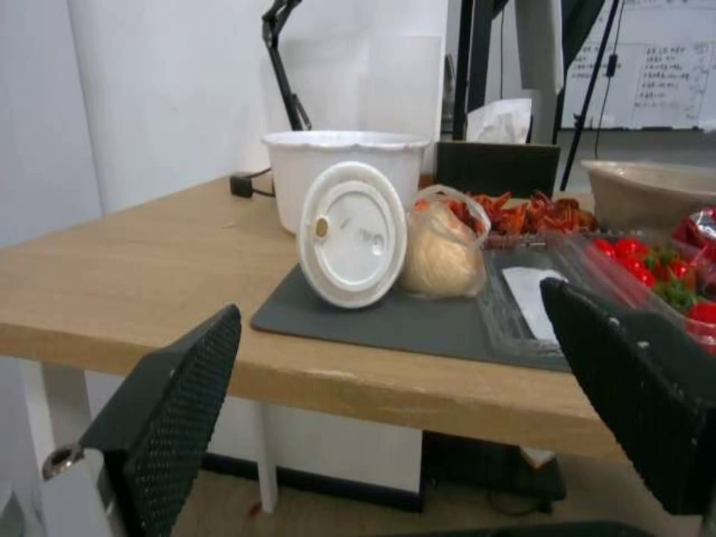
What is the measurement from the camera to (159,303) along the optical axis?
0.315 m

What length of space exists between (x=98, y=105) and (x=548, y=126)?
251.3cm

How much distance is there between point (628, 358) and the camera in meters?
0.083

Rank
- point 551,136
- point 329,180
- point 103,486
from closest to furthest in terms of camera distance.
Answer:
1. point 103,486
2. point 329,180
3. point 551,136

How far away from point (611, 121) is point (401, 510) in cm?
231.5

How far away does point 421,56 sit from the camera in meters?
0.744

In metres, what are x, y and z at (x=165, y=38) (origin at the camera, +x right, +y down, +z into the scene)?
(-0.457, -0.418, 0.856)

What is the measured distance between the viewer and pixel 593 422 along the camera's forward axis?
20.7cm

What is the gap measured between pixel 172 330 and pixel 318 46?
26.23 inches

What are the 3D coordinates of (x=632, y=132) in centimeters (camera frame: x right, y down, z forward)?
(188.8, -72.9, 249.5)

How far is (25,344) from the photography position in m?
0.280

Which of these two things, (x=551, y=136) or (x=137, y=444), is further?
(x=551, y=136)

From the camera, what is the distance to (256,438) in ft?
3.244

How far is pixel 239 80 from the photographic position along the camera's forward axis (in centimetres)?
85.2

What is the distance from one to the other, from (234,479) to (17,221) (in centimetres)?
76.4

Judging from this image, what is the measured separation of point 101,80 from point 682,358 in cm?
115.8

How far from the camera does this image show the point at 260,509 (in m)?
1.068

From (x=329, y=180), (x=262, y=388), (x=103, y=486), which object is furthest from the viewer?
(x=329, y=180)

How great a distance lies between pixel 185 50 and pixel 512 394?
3.041ft

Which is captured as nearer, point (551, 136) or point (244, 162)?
point (244, 162)

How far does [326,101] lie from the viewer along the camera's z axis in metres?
0.828

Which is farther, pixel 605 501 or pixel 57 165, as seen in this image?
pixel 605 501

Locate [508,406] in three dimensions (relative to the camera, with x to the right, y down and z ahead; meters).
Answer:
(0.089, 0.060, 0.216)
